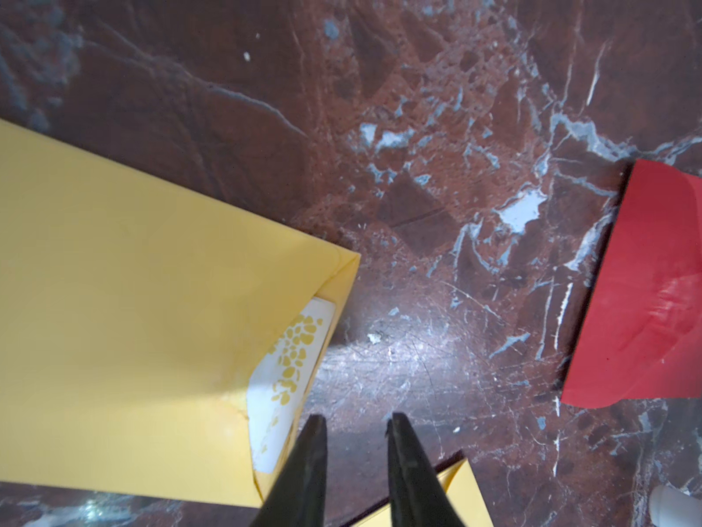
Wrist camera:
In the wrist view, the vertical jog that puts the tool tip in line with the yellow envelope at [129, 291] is 4.2 cm up.
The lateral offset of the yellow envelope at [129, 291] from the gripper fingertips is 6.6 cm left.
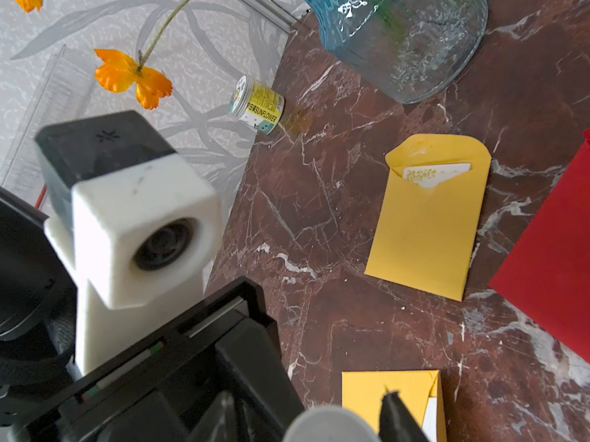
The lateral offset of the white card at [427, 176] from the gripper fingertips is 11.4 cm right.
